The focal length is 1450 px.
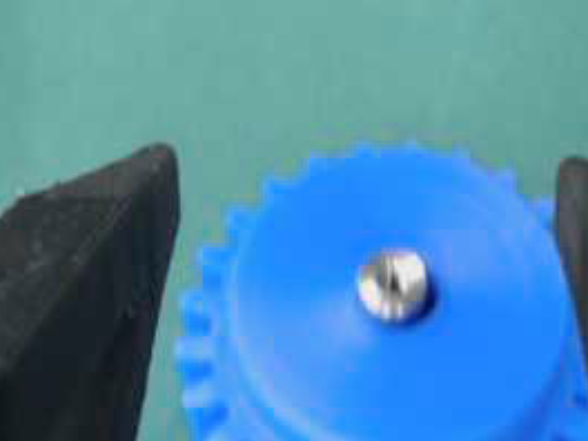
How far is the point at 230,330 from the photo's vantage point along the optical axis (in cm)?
24.5

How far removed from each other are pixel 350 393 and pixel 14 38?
0.136m

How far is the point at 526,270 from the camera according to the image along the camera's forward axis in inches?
9.74

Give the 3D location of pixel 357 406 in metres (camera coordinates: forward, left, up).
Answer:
(0.237, -0.010, -0.030)

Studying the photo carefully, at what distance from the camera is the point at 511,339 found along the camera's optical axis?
241mm

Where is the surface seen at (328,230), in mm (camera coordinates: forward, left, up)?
(253, -6, -2)

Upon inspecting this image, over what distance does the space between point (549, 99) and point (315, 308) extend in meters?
0.097

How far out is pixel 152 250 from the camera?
14.7 cm

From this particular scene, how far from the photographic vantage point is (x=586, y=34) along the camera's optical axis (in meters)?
0.324

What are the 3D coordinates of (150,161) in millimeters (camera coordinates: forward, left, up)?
(145, 14, 6)

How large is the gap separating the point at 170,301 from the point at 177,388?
19 millimetres

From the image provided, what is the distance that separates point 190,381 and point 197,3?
0.350 feet

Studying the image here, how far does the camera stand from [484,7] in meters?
0.328

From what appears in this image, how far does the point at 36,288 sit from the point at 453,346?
0.138m

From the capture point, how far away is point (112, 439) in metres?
0.138

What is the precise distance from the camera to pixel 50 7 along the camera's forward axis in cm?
33.4

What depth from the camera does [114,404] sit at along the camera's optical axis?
5.43 inches

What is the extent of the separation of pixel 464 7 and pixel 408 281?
0.346ft
